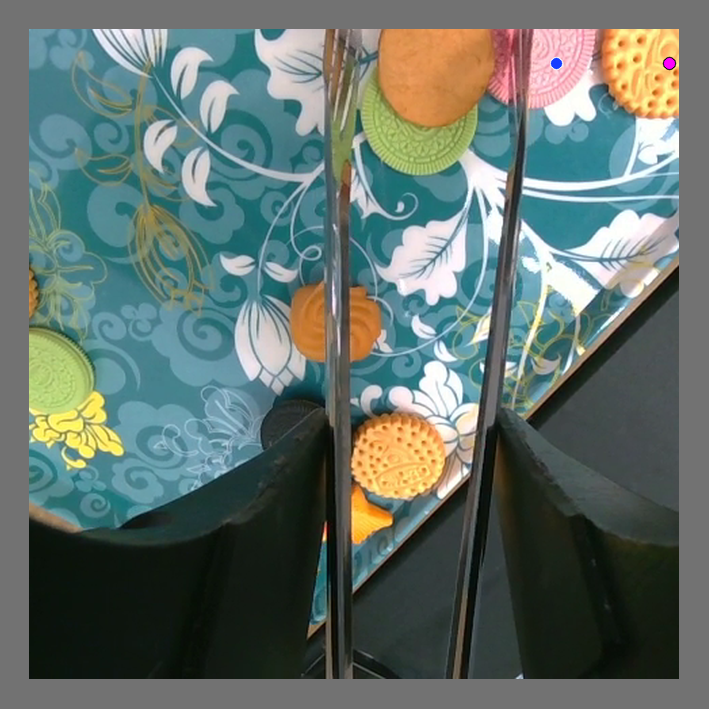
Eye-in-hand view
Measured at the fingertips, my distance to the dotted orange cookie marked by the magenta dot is 160mm.
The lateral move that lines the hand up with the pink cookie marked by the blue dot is 53mm to the right.
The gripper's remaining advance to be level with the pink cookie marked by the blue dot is 125mm.
